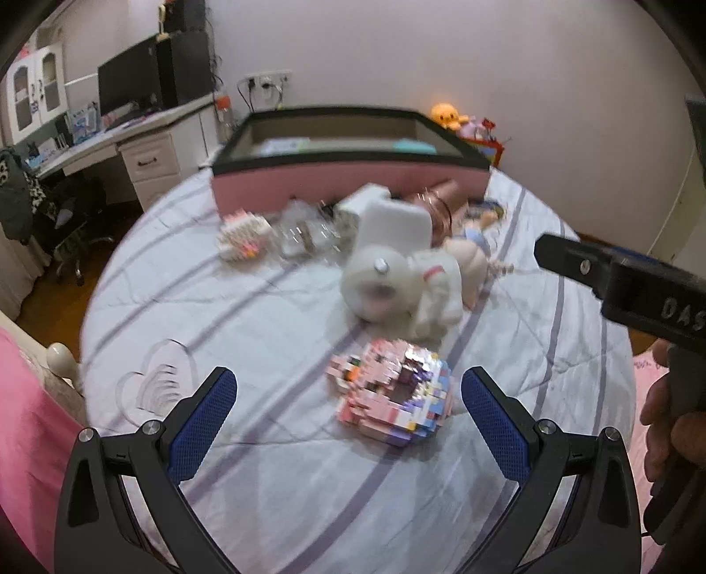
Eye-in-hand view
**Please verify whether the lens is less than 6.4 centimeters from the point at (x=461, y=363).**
No

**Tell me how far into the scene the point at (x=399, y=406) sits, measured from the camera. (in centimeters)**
It's 11.4 centimeters away.

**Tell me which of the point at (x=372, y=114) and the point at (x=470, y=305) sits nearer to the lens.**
It's the point at (x=470, y=305).

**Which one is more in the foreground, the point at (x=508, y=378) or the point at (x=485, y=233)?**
It's the point at (x=508, y=378).

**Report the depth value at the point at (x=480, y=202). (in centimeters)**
Approximately 26.2 centimeters.

